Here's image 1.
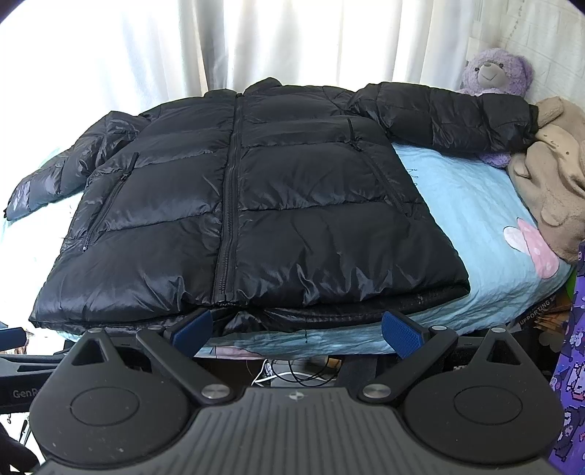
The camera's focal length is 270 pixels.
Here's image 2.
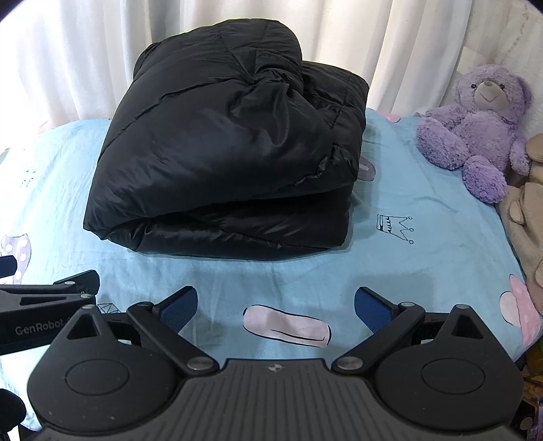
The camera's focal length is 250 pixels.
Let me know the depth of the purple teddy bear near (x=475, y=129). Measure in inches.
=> Around 14.9 in.
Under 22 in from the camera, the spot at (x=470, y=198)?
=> Yes.
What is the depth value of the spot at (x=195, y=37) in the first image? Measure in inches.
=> Around 20.7 in.
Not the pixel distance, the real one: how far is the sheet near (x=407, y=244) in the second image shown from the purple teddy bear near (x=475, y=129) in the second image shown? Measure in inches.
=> Around 14.4 in.
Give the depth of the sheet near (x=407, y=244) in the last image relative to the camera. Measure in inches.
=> Around 11.2 in.
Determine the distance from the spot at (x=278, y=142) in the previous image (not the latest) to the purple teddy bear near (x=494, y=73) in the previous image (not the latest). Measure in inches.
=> Around 21.6 in.
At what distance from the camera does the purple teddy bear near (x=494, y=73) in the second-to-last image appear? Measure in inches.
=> Around 16.4 in.
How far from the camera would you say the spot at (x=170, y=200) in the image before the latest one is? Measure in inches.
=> Around 13.6 in.
